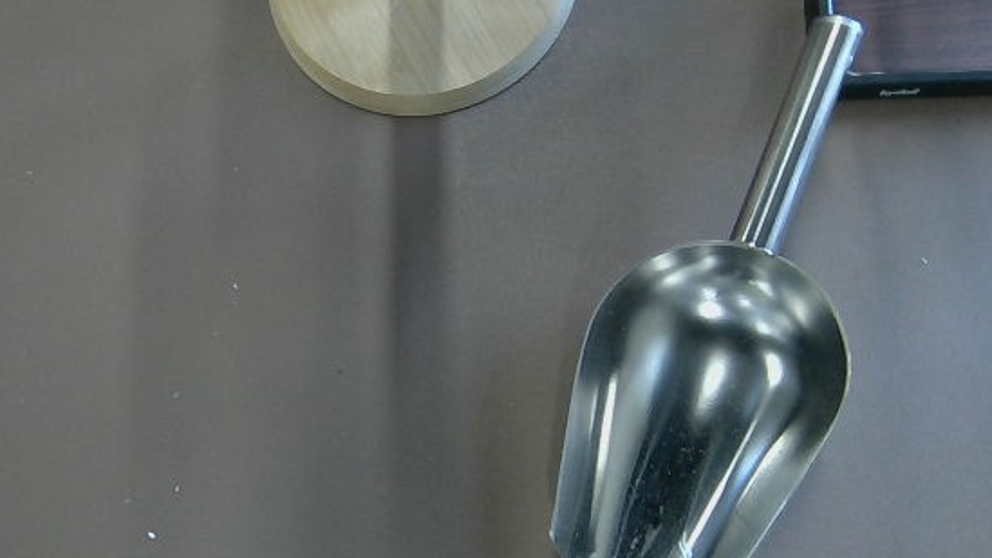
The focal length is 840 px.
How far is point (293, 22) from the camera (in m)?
0.400
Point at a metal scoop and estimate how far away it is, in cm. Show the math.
Location: (712, 365)
Edges: (643, 261), (848, 364)
Size in the image = sqrt((848 - 643)**2 + (364 - 261)**2) = 229 px
Actual size ~ 8.4 cm
Distance = focal length * actual size / size in the image = 840 * 8.4 / 229 = 30.8 cm
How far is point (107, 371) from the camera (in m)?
0.394
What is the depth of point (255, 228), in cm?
39.7
